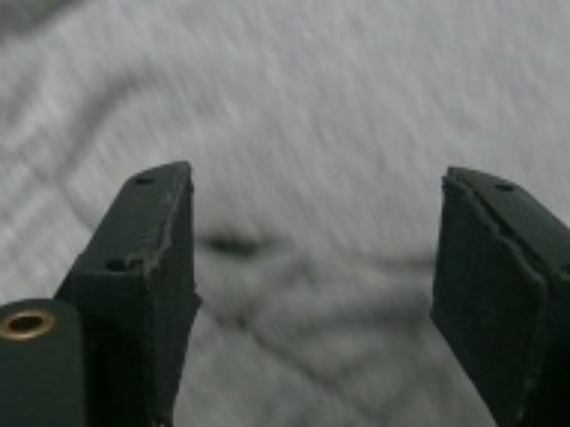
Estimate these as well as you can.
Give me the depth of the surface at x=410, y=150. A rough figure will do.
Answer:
15 centimeters
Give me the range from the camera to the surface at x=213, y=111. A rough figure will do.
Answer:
16 centimeters
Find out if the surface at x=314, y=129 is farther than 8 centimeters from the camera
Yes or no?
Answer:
yes
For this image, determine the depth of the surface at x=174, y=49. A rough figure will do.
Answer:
16 centimeters
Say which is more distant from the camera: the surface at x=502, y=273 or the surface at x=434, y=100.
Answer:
the surface at x=434, y=100
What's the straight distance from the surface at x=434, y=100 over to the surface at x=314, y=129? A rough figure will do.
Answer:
3 centimeters
